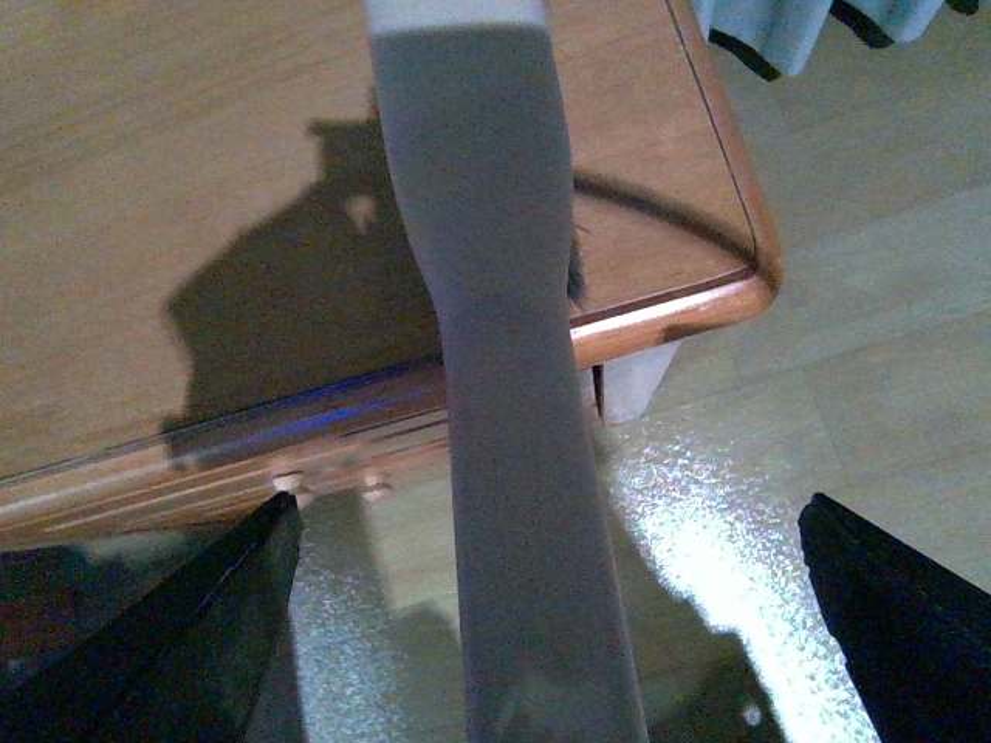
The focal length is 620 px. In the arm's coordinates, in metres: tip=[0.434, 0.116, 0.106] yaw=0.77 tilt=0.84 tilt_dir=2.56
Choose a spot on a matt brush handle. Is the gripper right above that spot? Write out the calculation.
Matt brush handle: pixel (496, 387)
Spot straight below the gripper: (543, 517)
Error right in the picture ≈ -0.007 m
Error up in the picture ≈ 0.021 m
Picture right, in the arm's axes = (cos(yaw), sin(yaw)) = (cos(0.77), sin(0.77)) = (0.718, 0.696)
Picture up, in the arm's axes = (-sin(yaw), cos(yaw)) = (-0.696, 0.718)
Move = error right × picture right + error up × picture up = -0.007 × (0.718, 0.696) + 0.021 × (-0.696, 0.718) = (-0.020, 0.010) m
New position = tip + move = (0.434, 0.116) + (-0.020, 0.010) = (0.414, 0.126) m
Distance to move = √((-0.020)² + 0.010²) = 0.022 m
Lined up (within 0.02 m)? 0.022 ≥ 0.02, so no
